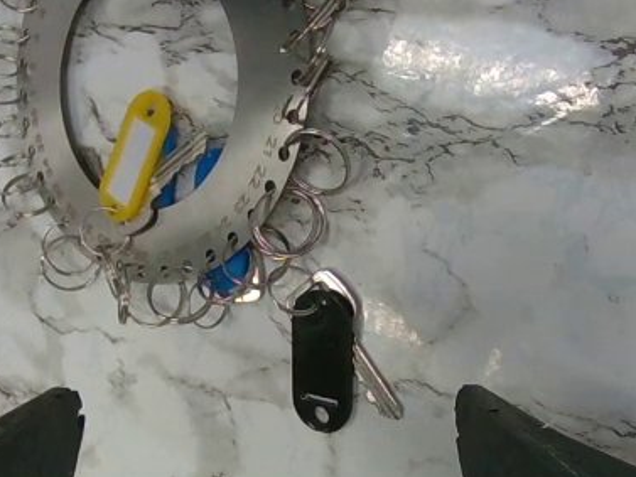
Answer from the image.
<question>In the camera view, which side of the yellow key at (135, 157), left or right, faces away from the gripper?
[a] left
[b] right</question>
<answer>a</answer>
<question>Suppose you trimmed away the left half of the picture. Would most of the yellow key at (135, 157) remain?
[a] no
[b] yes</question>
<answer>a</answer>
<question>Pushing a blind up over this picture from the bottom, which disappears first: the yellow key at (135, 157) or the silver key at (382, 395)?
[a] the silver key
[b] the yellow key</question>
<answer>a</answer>
